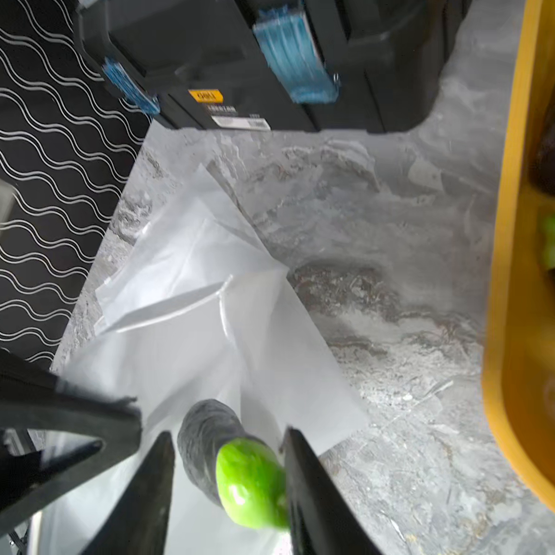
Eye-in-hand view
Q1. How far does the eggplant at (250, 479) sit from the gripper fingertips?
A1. 0.013 metres

